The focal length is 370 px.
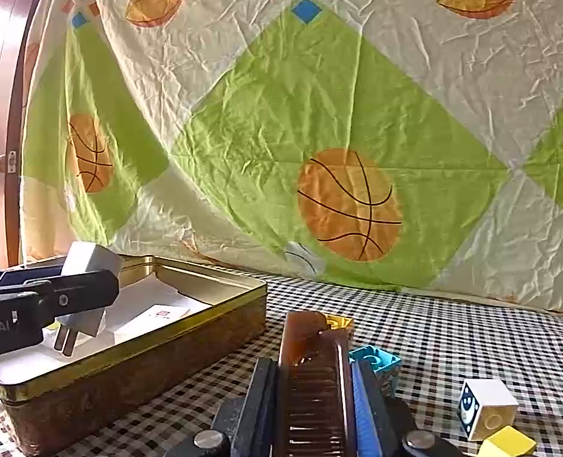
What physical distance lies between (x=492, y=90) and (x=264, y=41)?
353 millimetres

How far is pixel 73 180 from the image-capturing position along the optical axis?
675mm

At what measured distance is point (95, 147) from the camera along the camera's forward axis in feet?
2.14

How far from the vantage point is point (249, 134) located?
55.4 cm

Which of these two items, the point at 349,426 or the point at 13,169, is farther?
the point at 13,169

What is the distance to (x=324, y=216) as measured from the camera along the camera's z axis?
1.742ft

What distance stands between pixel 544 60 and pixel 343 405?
0.58 metres

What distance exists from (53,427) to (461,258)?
0.51 m

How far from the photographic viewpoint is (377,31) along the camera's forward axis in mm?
482

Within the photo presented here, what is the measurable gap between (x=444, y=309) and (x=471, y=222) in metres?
0.13

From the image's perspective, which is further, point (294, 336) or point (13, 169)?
point (13, 169)

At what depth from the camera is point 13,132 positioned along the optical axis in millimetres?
709

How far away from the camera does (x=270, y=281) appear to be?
561 mm

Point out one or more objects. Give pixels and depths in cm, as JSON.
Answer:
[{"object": "open gold tin", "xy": [140, 371], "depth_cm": 22.9}]

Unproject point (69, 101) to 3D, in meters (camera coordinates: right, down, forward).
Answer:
(-0.451, -0.282, 0.653)

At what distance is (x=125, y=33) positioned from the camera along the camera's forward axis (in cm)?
60.4

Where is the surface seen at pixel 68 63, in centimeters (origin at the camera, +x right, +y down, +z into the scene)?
(-47.4, -38.0, 65.3)
